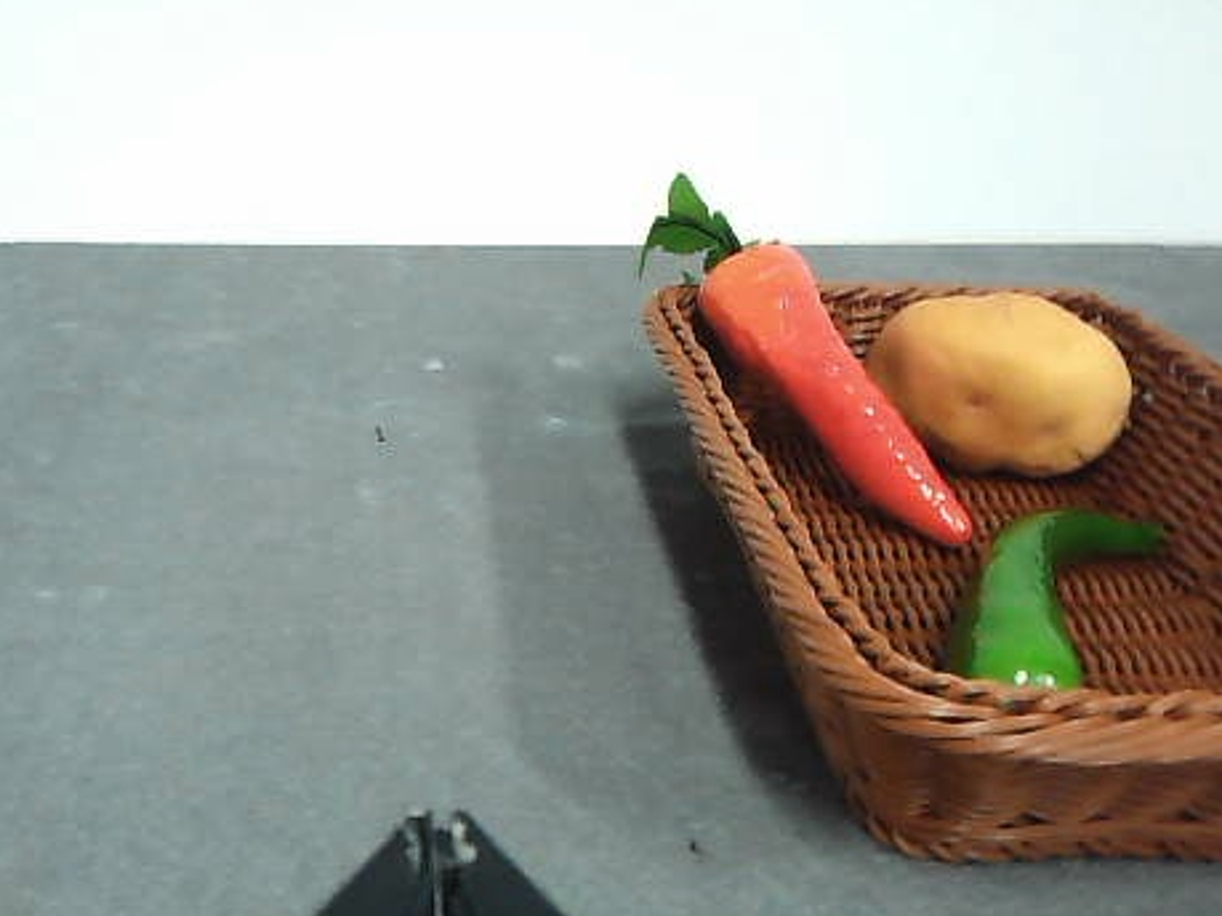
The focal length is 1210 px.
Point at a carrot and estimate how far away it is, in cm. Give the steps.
Location: (818, 368)
Edges: (670, 188), (958, 541)
Span in pixels = √((958 - 670)² + (541 - 188)²) = 456 px
Real span ≈ 17.0 cm
Distance from the camera = focal length × real span / span in pixels = 1210 × 17.0 / 456 = 45.1 cm
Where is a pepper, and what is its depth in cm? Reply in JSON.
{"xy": [1028, 605], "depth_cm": 31.7}
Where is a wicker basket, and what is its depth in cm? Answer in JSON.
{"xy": [951, 741], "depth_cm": 24.6}
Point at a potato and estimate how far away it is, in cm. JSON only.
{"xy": [1002, 379], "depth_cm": 42.2}
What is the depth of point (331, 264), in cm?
69.2
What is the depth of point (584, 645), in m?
0.374
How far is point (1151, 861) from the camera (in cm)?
30.2
